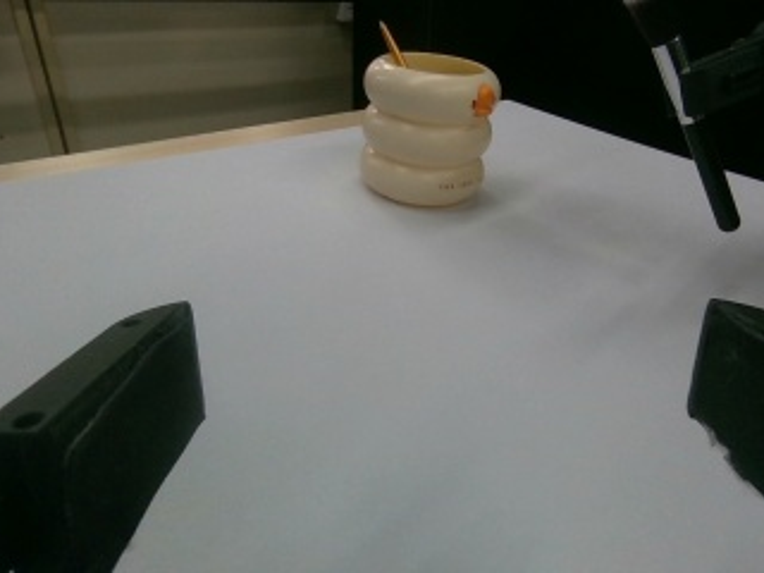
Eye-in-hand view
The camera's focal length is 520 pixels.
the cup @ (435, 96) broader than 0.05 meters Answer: Yes
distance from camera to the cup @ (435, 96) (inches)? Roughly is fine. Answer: 14
